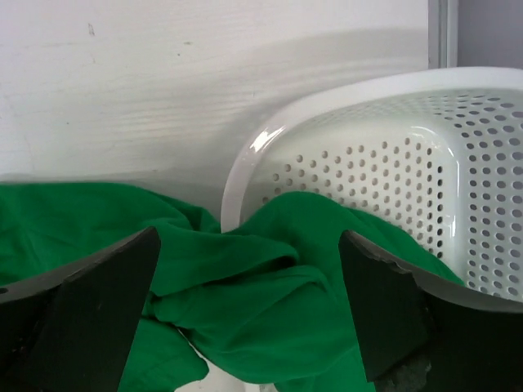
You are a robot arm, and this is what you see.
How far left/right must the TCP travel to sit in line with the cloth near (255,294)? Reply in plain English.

The left-right offset of the cloth near (255,294) with respect to the end effector is 3 millimetres right.

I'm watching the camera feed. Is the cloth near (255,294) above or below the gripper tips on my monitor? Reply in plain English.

In the photo, the cloth near (255,294) is below the gripper tips.

